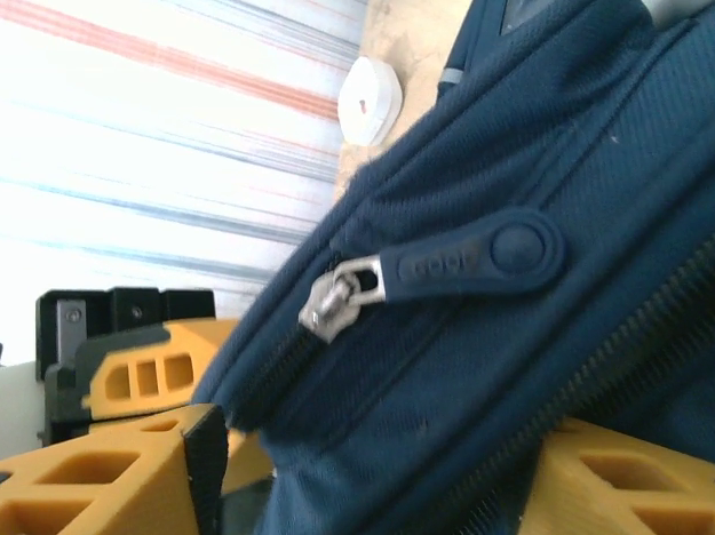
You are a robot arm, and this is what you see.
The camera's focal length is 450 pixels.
How much farther the spot at [261, 258] is than the spot at [545, 133] from the camera: 66 centimeters.
distance from the spot at [261, 258] to the spot at [545, 133] is roughly 69 centimeters
Between the spot at [524, 505] and the spot at [148, 332], the one that lies farther from the camera is the spot at [148, 332].
